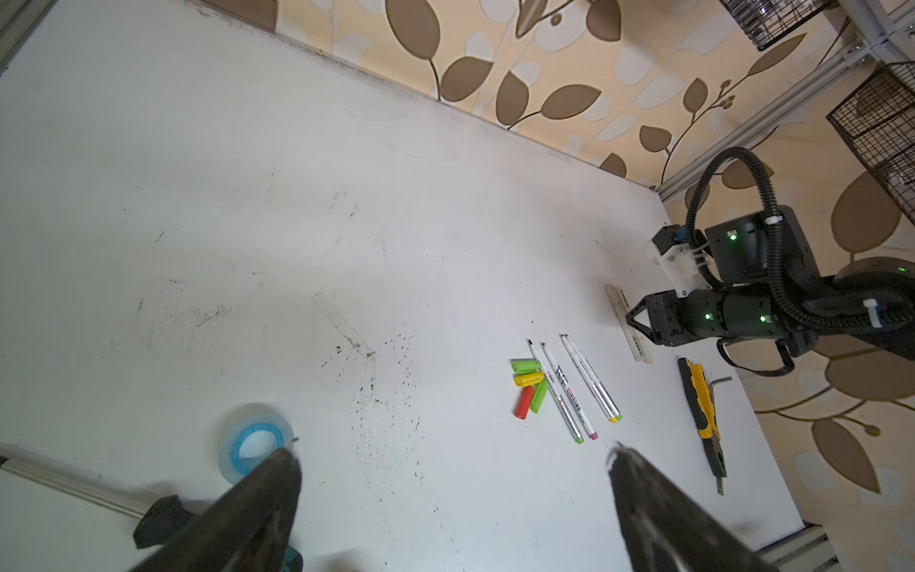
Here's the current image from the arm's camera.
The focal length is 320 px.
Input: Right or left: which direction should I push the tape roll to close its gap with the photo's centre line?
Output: right
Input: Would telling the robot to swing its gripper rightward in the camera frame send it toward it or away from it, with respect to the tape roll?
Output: away from it
